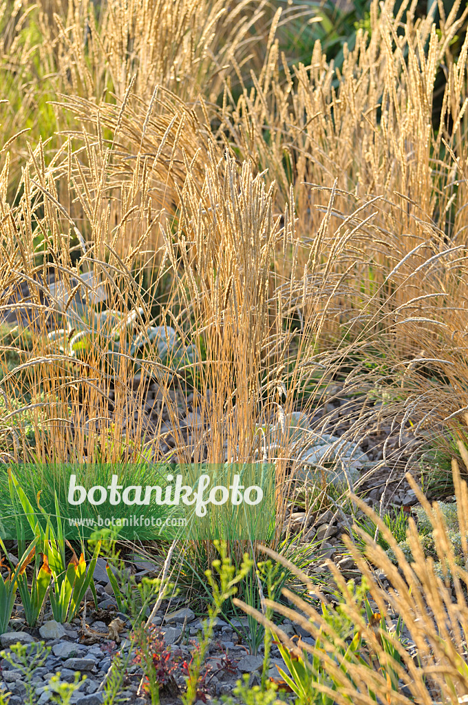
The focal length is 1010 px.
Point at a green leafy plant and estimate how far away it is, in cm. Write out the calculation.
Position in the image: (56, 558)
Edges: (10, 472), (77, 611)
Size in the image = √((77 − 10)² + (611 − 472)²) = 154 px
True size ≈ 33.0 cm
Depth = focal length × true size ÷ size in the image = 1010 × 33.0 ÷ 154 = 216.4 cm
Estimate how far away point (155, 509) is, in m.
2.440
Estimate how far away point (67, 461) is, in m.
2.449
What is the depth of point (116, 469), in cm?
247.6
